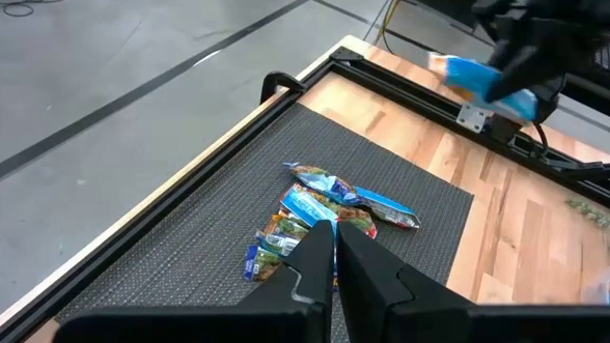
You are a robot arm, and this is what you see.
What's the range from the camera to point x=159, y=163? It's roughly 1.517 meters from the lens.
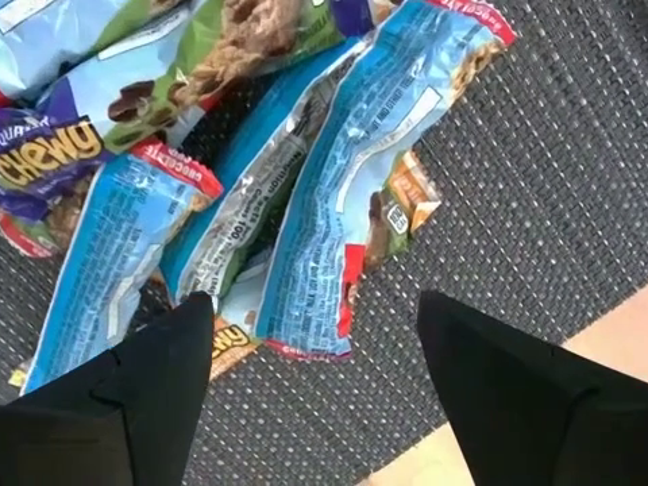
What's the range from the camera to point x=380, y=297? It's roughly 0.187 meters from the lens.
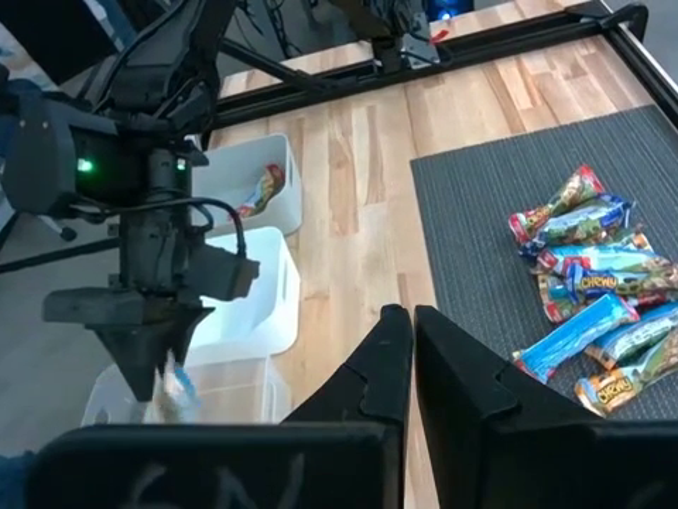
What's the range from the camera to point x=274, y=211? It's roughly 0.632 meters from the lens.
